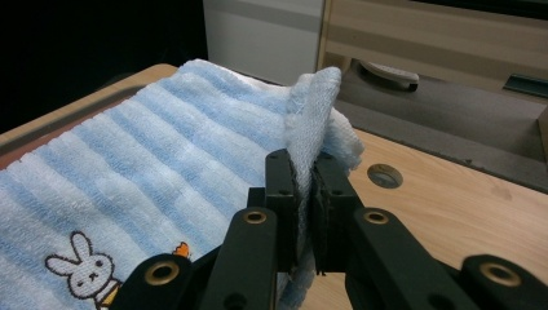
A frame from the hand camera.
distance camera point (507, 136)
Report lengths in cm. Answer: Approximately 142.8 centimeters
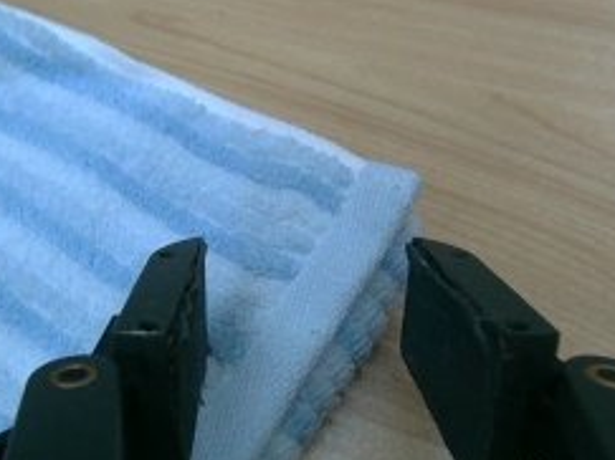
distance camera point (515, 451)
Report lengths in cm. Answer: Approximately 7.4 centimeters
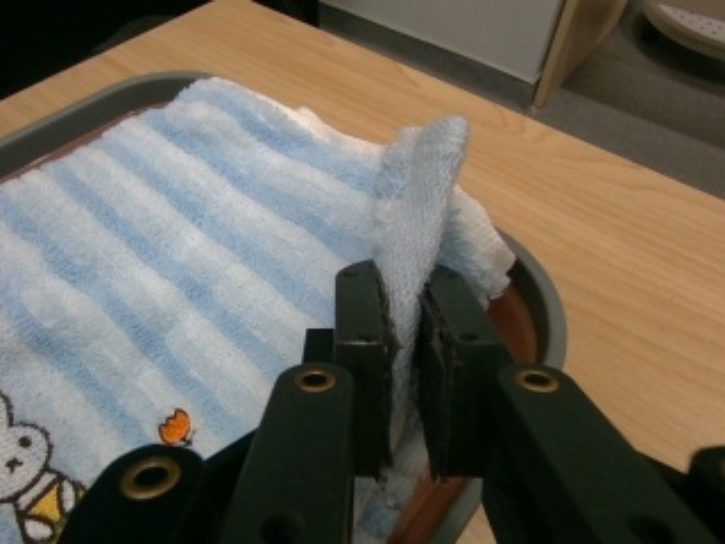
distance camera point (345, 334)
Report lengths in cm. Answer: Approximately 7.9 centimeters
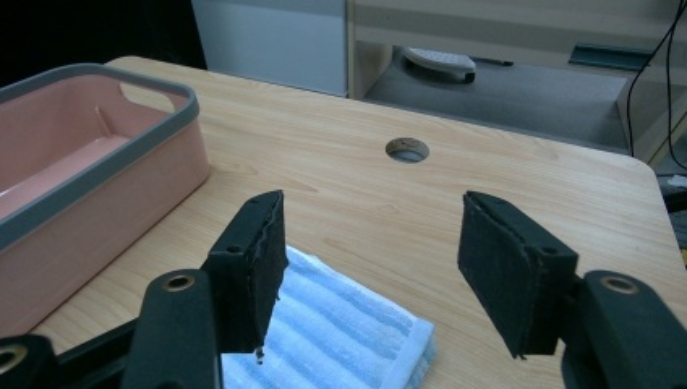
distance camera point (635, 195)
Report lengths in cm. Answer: Approximately 33.7 centimeters
